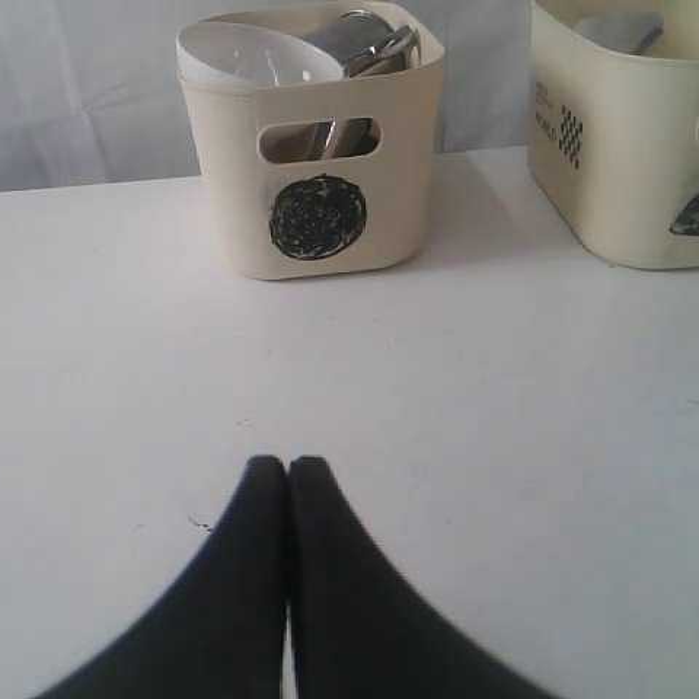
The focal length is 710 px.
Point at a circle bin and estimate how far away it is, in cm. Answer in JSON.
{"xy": [396, 191], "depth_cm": 53.8}
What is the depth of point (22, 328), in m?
0.546
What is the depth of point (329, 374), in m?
0.465
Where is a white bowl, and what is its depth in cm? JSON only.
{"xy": [252, 50], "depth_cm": 59.9}
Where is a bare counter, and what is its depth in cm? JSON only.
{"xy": [34, 366], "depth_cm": 50.2}
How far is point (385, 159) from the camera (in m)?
0.528
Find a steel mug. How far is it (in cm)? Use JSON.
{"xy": [353, 35], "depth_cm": 58.5}
